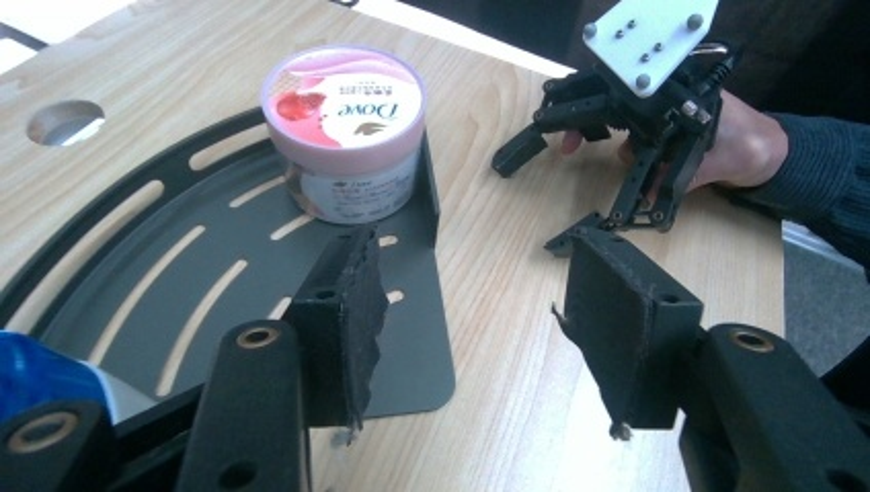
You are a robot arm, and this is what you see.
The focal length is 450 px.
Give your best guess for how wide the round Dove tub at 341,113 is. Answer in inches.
Close to 3.3 inches.
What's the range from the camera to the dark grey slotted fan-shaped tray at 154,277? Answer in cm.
I'd say 26.5 centimetres.
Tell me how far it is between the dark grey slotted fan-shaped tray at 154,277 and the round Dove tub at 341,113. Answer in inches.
Close to 5.9 inches.
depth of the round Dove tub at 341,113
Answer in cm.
The camera is 25.2 centimetres from the round Dove tub at 341,113.
